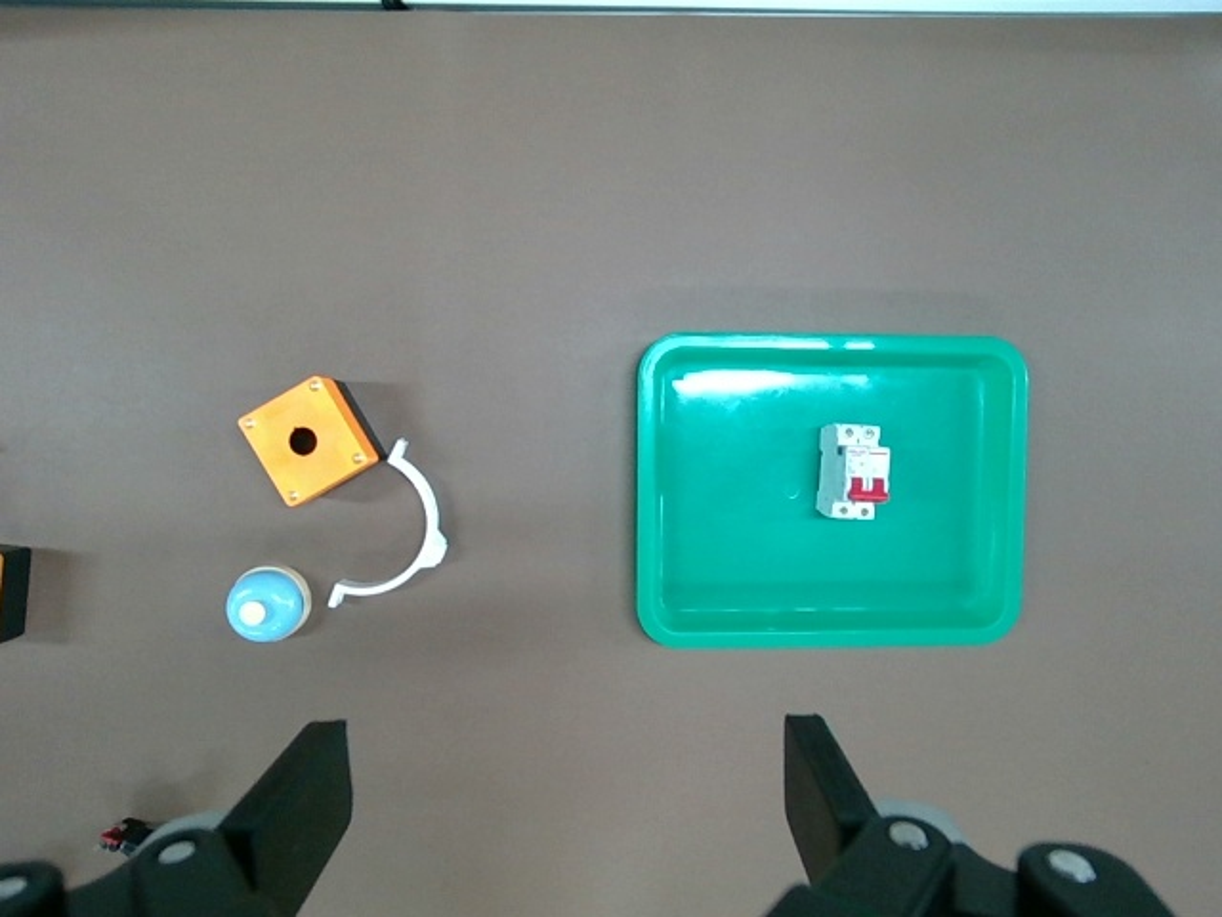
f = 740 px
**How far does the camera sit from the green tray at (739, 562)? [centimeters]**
64.8 centimeters.

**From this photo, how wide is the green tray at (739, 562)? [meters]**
0.328 meters.

